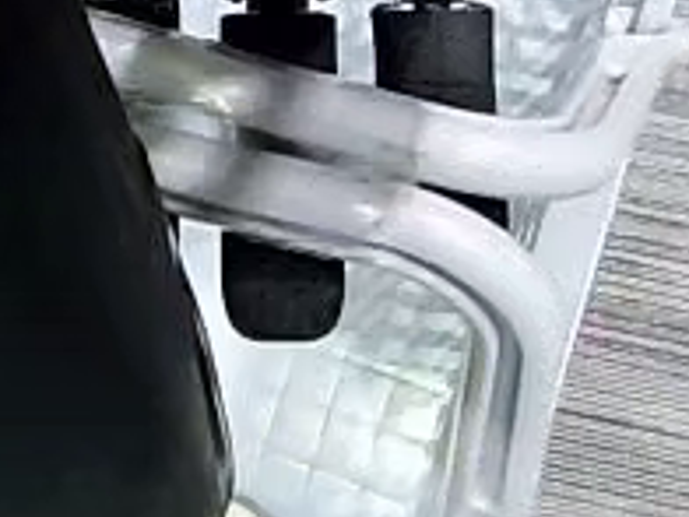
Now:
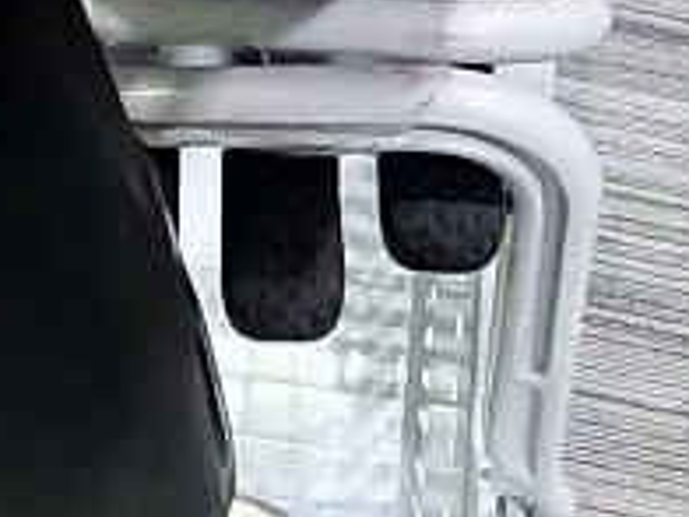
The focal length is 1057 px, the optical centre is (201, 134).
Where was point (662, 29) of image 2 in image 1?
hidden
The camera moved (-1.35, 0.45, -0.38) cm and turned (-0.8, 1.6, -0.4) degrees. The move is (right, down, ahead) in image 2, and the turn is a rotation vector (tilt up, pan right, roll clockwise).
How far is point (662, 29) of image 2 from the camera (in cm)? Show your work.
Same point in image 1: hidden, so can't triangulate
Depth ≈ 76.0 cm
